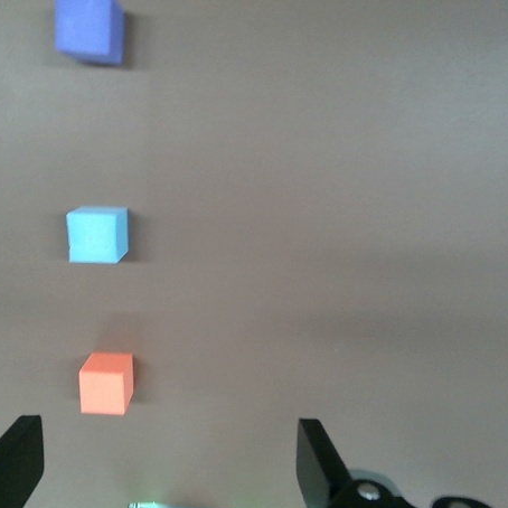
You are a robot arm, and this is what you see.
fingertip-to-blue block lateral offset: left: 0.113m
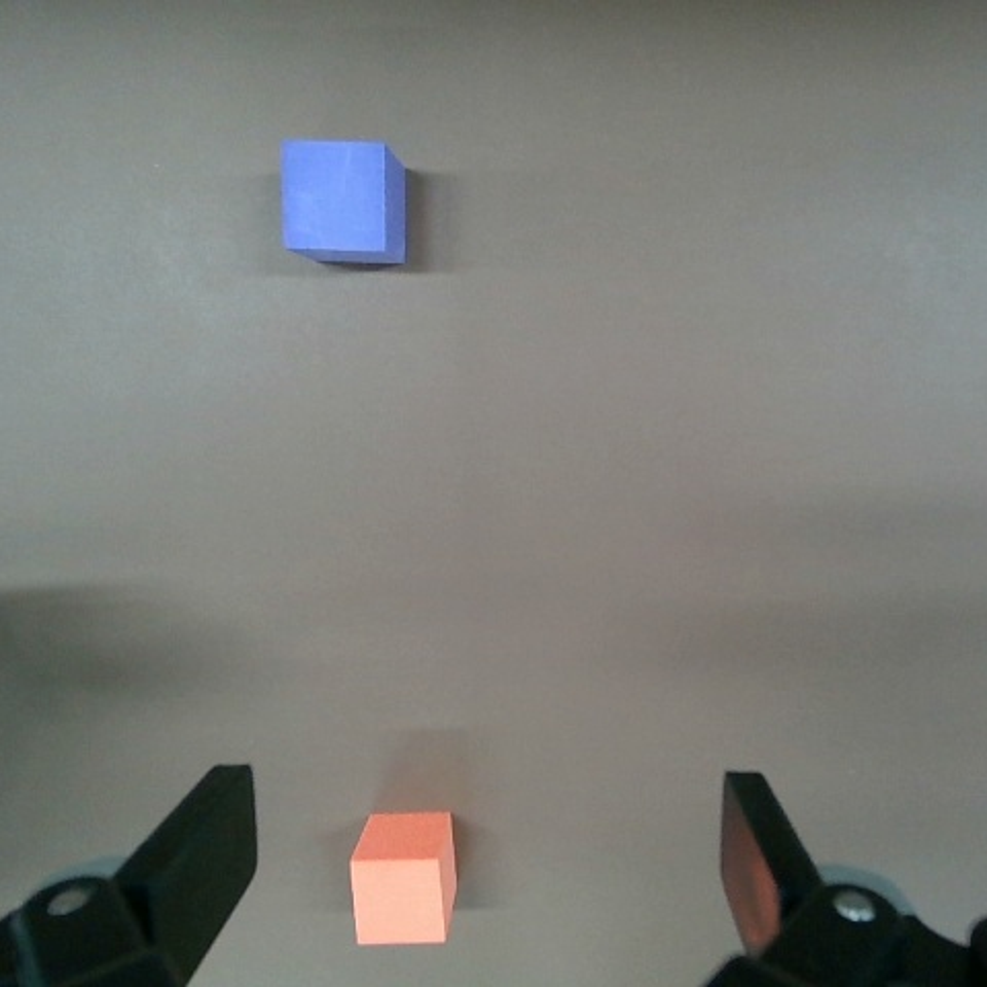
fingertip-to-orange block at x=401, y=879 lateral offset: left: 0.084m
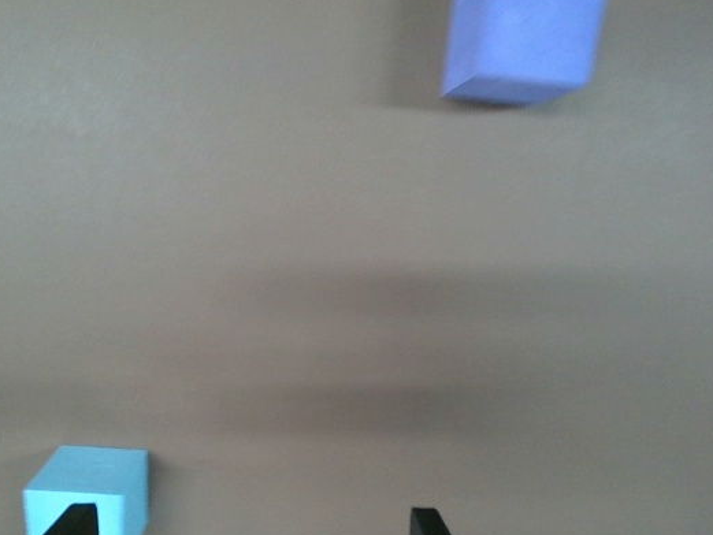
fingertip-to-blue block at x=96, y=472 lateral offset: left: 0.117m
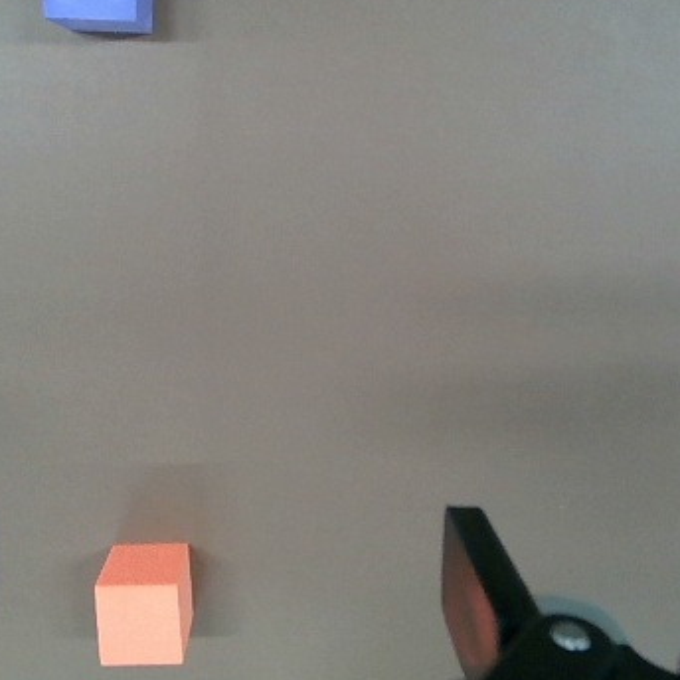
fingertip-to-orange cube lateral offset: left: 0.081m
